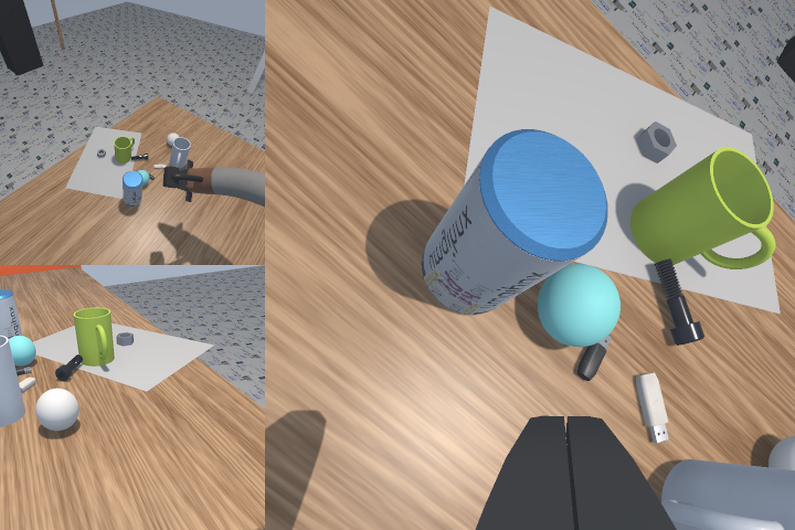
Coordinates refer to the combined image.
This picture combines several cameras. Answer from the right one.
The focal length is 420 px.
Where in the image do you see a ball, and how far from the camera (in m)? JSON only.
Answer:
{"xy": [578, 305], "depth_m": 0.262}

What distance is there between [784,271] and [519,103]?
1.097ft

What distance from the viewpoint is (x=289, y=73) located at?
281 millimetres

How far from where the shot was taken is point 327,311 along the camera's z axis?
24.6 centimetres

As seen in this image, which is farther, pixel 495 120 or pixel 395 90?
pixel 495 120

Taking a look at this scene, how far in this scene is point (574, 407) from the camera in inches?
11.67

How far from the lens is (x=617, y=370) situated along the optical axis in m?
0.321

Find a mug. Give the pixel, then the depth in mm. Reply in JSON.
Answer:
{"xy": [765, 499], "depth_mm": 240}

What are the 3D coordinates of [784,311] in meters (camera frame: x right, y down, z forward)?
(0.264, 0.048, 0.435)

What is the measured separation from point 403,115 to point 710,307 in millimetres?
309

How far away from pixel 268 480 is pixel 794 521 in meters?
0.271

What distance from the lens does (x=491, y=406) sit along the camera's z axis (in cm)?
27.1

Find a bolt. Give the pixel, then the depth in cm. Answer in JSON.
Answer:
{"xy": [678, 306], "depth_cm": 34.5}

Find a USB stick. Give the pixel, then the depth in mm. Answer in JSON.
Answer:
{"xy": [652, 405], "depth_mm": 313}

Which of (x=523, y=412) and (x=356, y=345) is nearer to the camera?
(x=356, y=345)

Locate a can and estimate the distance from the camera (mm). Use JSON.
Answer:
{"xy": [515, 222], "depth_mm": 175}

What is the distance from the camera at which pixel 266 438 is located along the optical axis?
0.216 meters

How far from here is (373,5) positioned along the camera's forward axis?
327 mm

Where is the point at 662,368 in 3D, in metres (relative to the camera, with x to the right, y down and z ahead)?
(0.107, 0.084, 0.341)

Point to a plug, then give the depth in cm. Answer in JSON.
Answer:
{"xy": [592, 358], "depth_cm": 30.3}

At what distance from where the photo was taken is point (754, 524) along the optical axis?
0.713ft

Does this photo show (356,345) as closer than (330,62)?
Yes

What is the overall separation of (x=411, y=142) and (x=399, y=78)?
0.053 meters
